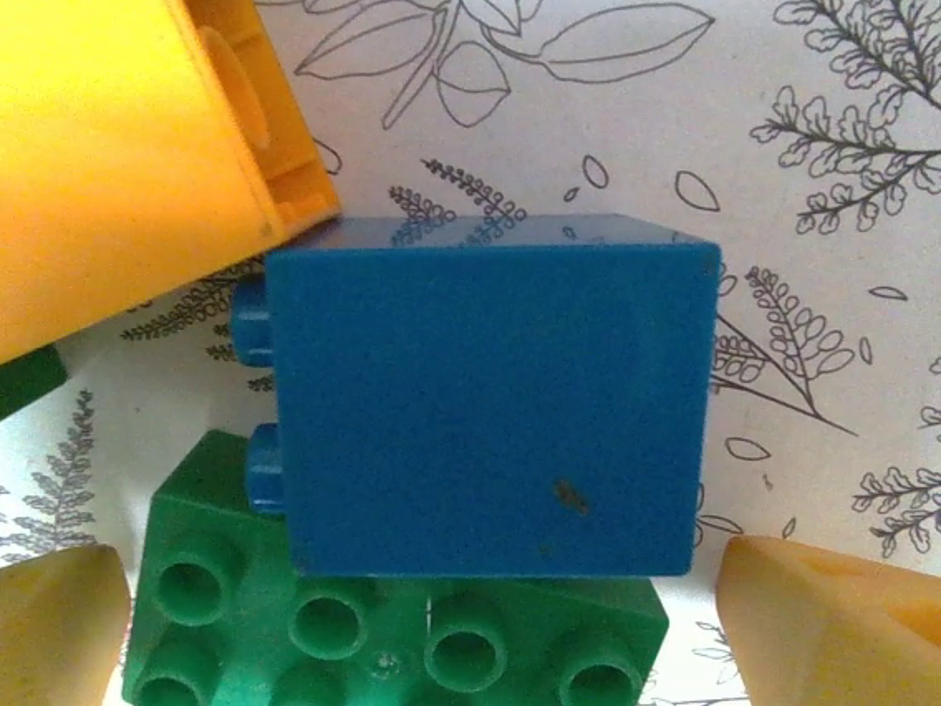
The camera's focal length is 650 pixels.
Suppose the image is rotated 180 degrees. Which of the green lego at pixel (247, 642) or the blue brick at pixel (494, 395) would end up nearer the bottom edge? The blue brick.
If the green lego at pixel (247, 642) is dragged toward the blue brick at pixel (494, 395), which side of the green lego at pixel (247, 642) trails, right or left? Left.
